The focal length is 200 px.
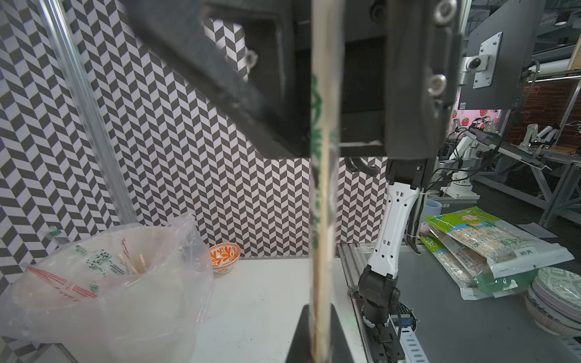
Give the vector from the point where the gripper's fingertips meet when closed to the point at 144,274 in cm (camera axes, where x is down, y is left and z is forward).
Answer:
(5.8, 24.1, 20.1)

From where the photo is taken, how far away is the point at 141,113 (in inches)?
22.03

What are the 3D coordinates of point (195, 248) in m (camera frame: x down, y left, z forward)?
(0.094, 0.213, 0.380)

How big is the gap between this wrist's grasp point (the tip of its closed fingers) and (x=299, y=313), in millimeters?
489

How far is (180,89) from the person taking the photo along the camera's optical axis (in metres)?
0.55

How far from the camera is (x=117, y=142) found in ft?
1.91

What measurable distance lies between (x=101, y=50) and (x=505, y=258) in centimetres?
112.9

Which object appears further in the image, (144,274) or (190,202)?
(190,202)

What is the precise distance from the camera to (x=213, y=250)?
655mm

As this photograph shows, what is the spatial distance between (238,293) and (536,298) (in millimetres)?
727

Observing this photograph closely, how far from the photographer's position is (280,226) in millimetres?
721

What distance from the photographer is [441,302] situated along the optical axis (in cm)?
54.5

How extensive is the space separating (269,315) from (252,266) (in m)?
0.19

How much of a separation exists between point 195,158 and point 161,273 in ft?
1.28

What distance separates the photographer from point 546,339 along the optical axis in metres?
0.45

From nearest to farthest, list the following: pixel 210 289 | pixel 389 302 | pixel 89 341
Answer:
pixel 89 341 → pixel 210 289 → pixel 389 302

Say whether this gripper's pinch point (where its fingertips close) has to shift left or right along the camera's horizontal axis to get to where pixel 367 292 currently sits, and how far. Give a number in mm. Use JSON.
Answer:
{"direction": "right", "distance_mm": 126}

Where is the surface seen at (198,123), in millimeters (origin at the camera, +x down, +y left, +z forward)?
(-194, 314, 581)

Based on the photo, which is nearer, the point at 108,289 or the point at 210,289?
the point at 108,289

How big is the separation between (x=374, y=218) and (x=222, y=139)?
0.56m

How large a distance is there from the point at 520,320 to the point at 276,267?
65.3 centimetres

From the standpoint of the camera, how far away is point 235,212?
69.3 centimetres

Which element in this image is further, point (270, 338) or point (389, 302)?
point (270, 338)

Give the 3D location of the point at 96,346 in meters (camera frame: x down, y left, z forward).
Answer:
(0.187, 0.285, 0.270)

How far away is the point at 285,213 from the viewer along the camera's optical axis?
70.6cm

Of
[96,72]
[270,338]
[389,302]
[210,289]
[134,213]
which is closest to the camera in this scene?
[210,289]

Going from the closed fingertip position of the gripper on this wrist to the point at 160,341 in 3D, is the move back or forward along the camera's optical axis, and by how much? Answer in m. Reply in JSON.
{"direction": "forward", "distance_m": 0.203}
